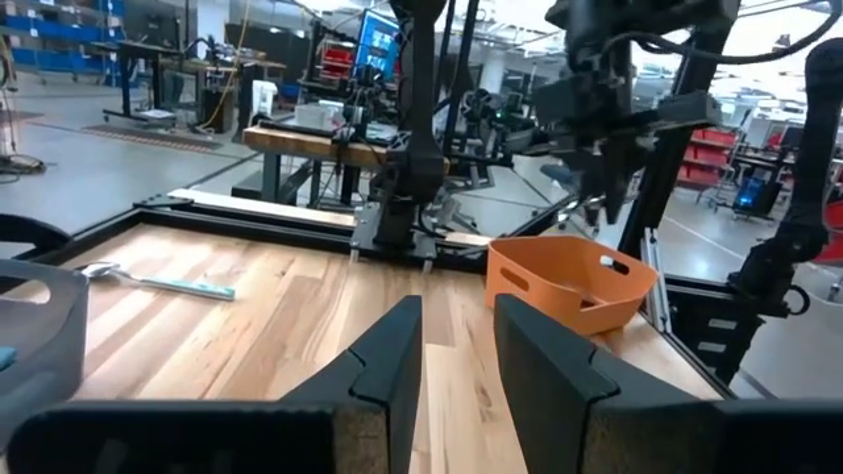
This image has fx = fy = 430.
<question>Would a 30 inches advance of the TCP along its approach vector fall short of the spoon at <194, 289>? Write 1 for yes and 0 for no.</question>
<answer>0</answer>
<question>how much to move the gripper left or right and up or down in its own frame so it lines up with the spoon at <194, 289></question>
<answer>Left: 0.262 metres, down: 0.152 metres.</answer>
